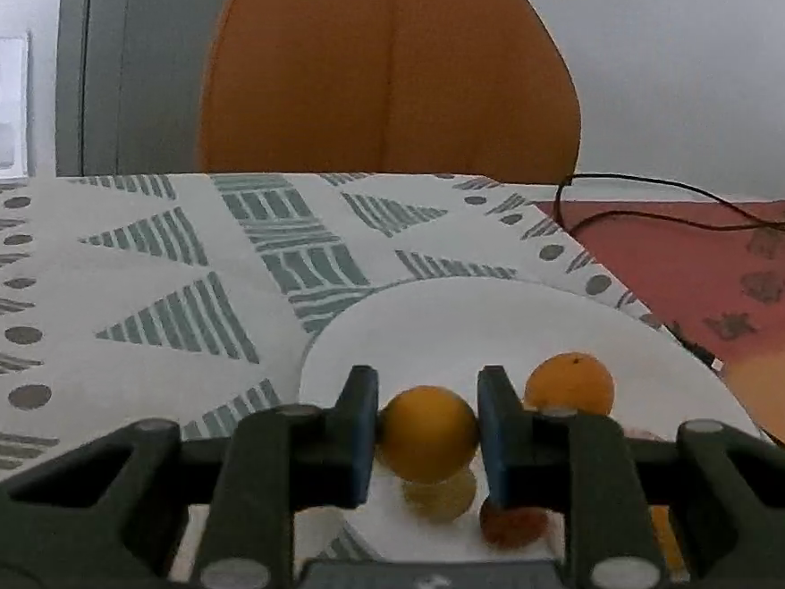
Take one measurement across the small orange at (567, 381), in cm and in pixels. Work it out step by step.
Actual size ≈ 4.0 cm
Edges: (528, 378), (613, 385)
Apparent size = √((613 − 528)² + (385 − 378)²) = 85 px
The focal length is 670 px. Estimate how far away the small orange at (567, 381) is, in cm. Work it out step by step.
Depth = focal length × actual size ÷ apparent size = 670 × 4.0 ÷ 85 = 31.5 cm
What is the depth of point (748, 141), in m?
0.886
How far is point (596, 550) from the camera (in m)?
0.064
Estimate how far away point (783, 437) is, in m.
0.340
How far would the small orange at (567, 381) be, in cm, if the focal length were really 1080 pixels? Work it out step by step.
Depth = focal length × actual size ÷ apparent size = 1080 × 4.0 ÷ 85 = 50.8 cm
